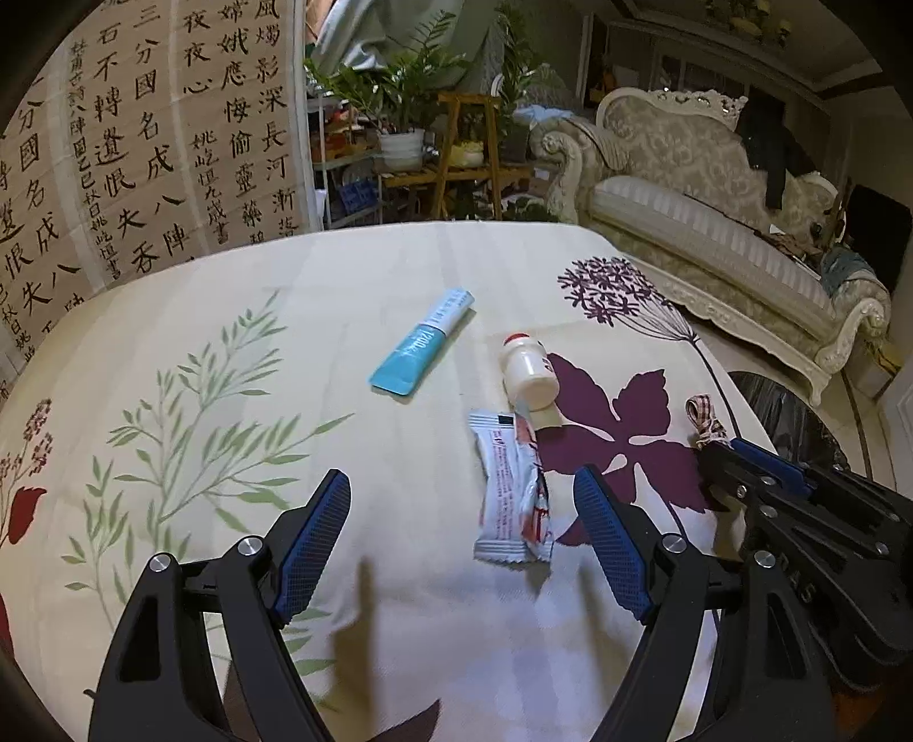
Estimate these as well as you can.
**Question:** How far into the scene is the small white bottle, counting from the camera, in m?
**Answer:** 0.166 metres

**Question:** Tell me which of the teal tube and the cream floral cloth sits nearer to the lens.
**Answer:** The teal tube

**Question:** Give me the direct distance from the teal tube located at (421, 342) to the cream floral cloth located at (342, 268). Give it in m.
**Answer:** 0.129 metres

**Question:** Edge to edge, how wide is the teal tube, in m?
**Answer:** 0.023 metres

